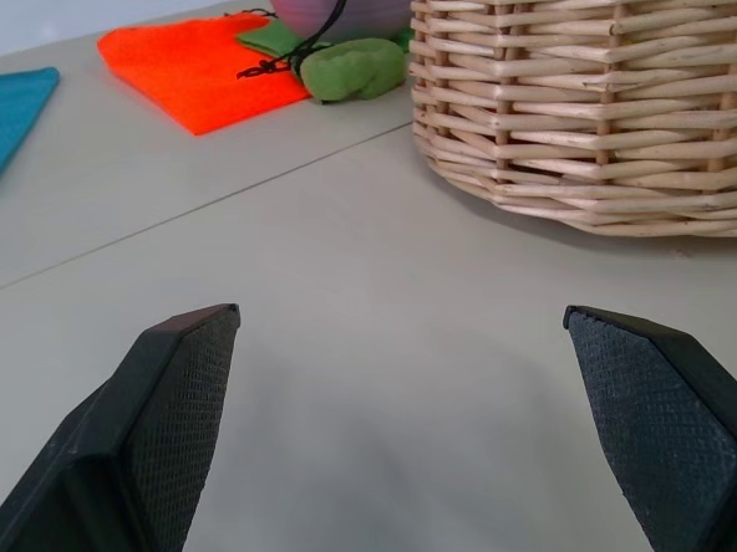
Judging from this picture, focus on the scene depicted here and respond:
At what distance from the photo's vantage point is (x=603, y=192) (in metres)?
0.168

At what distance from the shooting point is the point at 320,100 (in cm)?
31.2

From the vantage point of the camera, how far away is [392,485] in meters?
0.118

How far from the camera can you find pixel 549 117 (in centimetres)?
16.5

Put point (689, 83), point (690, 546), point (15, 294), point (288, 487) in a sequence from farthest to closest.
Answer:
point (15, 294), point (689, 83), point (288, 487), point (690, 546)

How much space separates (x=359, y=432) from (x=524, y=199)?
0.109m

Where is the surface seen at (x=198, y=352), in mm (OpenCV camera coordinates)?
(-28, 13, 80)

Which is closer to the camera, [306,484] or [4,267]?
[306,484]

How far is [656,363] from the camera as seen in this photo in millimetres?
73

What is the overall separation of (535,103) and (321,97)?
0.174 m

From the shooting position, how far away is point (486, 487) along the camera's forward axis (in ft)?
0.376

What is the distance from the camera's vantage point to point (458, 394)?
13.6 cm

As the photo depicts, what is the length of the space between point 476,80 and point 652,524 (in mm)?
153

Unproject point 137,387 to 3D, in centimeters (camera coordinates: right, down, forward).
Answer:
(-3.1, 1.5, 6.5)

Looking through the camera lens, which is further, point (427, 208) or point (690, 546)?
point (427, 208)

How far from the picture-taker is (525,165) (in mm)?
180

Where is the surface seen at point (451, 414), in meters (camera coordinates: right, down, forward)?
(0.022, 0.037, 0.131)

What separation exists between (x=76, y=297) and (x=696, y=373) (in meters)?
0.200

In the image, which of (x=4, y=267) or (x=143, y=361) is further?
(x=4, y=267)

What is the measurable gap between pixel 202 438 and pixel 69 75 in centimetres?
45.9

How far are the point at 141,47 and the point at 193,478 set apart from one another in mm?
432

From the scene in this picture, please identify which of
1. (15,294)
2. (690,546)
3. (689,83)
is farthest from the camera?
(15,294)

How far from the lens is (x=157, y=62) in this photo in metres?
0.396
